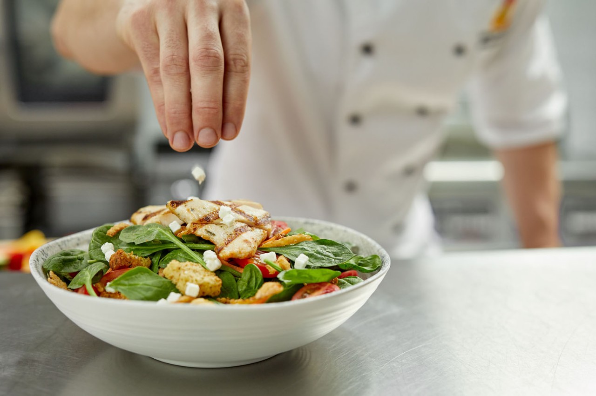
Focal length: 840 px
In the real scene, the white ceramic bowl at 212,322 and the golden crouton at 259,296 are separated by 4.2 centimeters, point to point.
In the real scene, the salad at 207,257 and the tomato slice at 314,290 are separated by 7.0 centimeters, point to point.
In the real scene, pixel 312,282 and pixel 187,333 are separated by 8.7 centimeters, point to point.
In the real scene, pixel 179,104 and pixel 66,275 are separated by 13.6 centimeters, point to point.
From where the picture was taken, the golden crouton at 259,296 is about 49.1 centimeters away.
The z-distance from the camera to the tomato slice at 314,290 is 51.2 centimeters.
